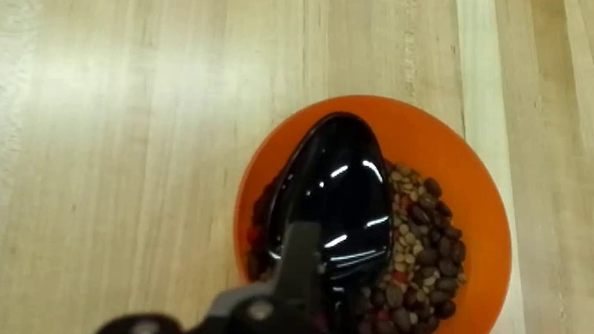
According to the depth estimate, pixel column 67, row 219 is 0.27 m from the camera.
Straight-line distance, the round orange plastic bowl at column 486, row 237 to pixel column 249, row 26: 0.15 m.
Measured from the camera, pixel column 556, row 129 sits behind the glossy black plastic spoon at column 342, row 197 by 0.10 m.
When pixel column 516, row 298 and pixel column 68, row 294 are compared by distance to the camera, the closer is pixel column 68, row 294.
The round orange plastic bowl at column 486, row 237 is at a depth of 0.27 m.
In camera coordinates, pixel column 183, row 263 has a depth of 0.27 m.
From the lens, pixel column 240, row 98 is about 0.30 m away.
